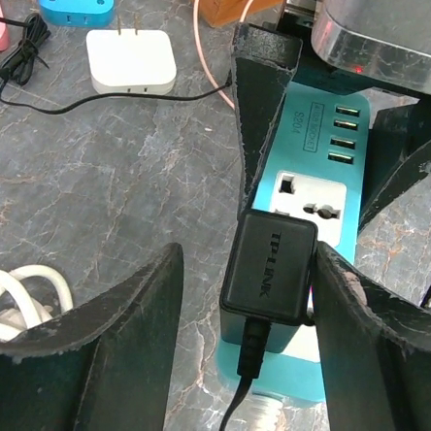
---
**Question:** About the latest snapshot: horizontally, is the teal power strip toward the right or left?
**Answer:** right

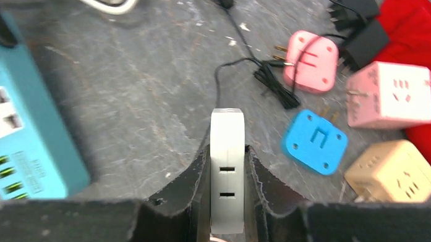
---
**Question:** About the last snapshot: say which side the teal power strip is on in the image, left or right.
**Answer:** left

